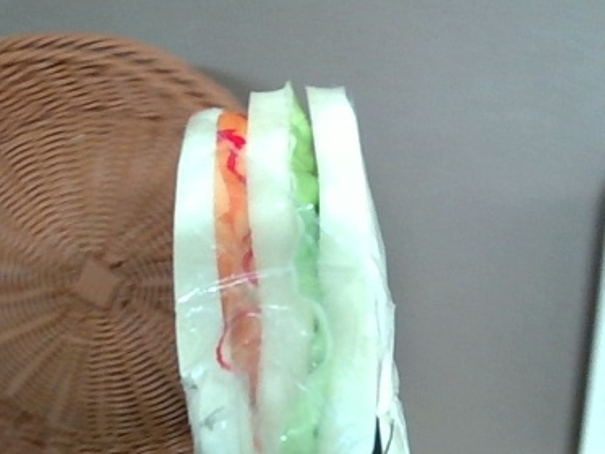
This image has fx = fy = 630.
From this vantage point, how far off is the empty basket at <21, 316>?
0.415 m
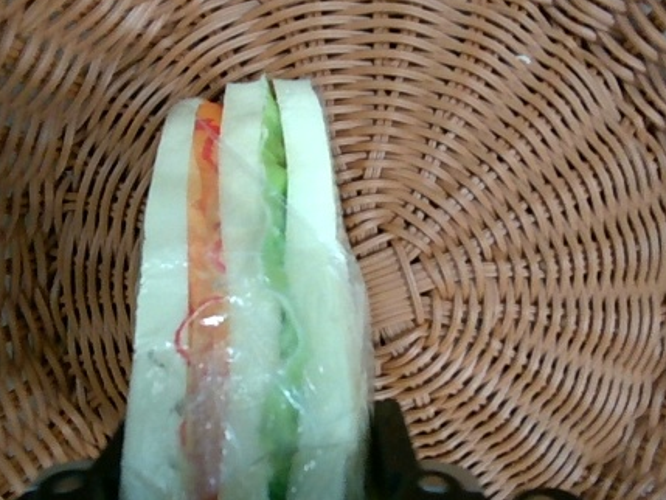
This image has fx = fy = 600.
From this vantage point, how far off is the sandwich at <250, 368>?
0.127 m
